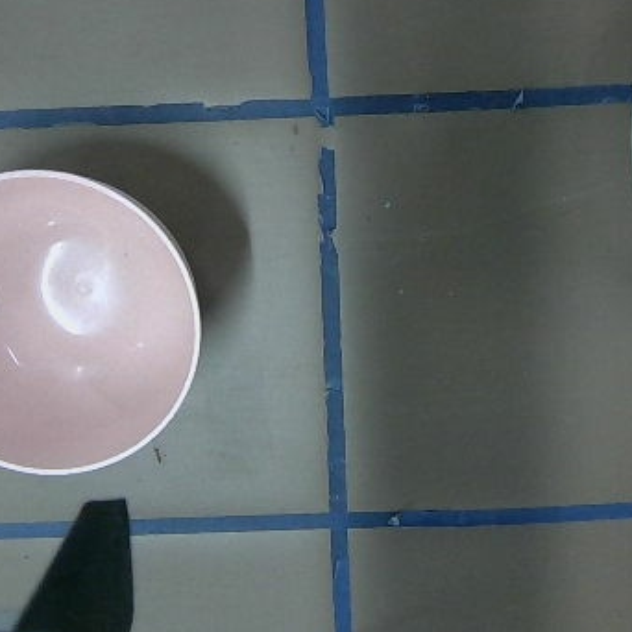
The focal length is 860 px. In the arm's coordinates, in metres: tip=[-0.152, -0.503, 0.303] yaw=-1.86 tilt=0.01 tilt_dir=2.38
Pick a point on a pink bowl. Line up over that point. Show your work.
Pink bowl: pixel (45, 305)
Spot straight below the gripper: (349, 246)
Offset right in the image ~ -0.165 m
Offset up in the image ~ -0.027 m
Image right, in the arm's axes = (cos(yaw), sin(yaw)) = (cos(-1.86), sin(-1.86)) = (-0.285, -0.958)
Image up, in the arm's axes = (-sin(yaw), cos(yaw)) = (0.958, -0.285)
Move = offset right * image right + offset up * image up = -0.165 * (-0.285, -0.958) + (-0.027) * (0.958, -0.285) = (0.021, 0.166) m
Target = tip + move = (-0.152, -0.503) + (0.021, 0.166) = (-0.131, -0.337) m
Length of the move = sqrt(0.021**2 + 0.166**2) = 0.167 m
Already lined up (within 0.02 m)? 0.167 >= 0.02, so no
